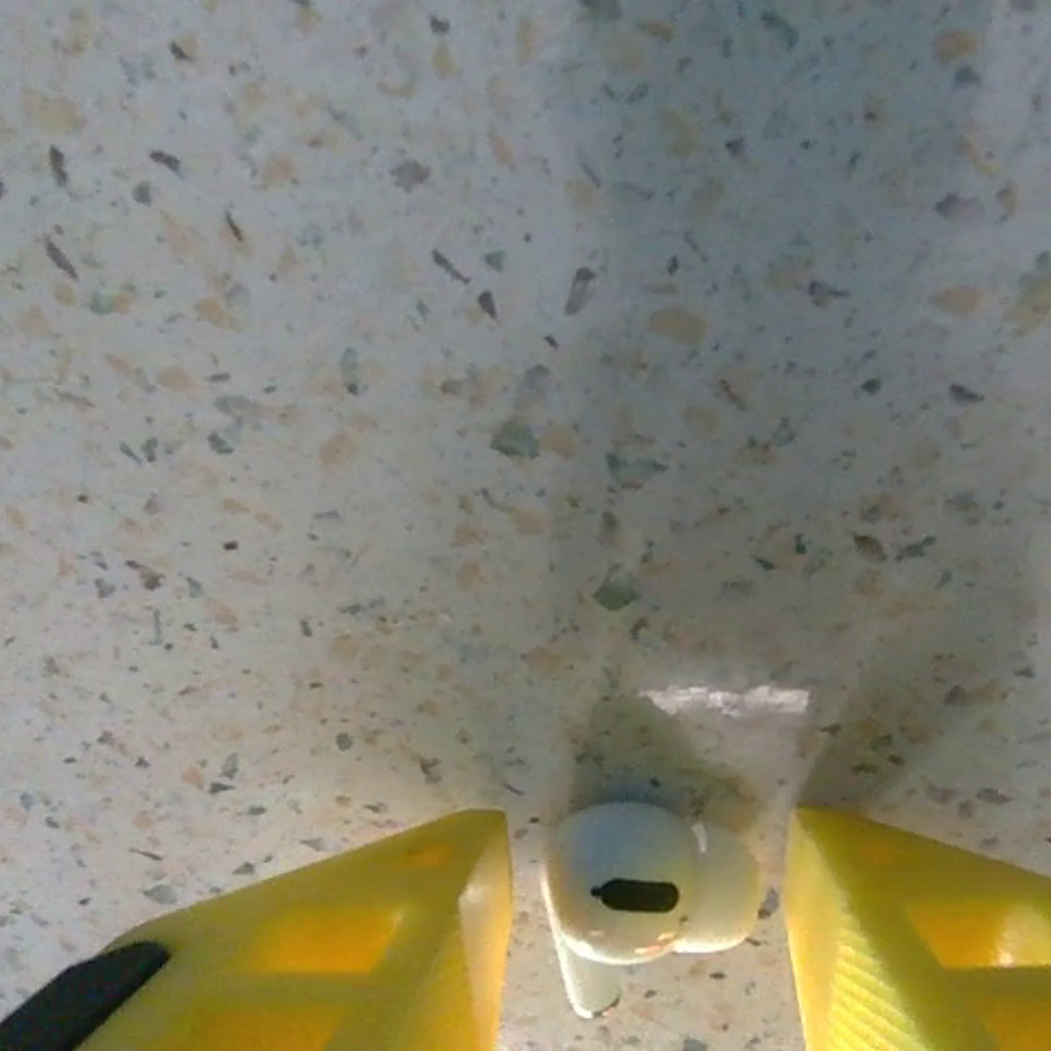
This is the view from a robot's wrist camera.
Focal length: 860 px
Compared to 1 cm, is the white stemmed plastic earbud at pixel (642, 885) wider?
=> Yep.
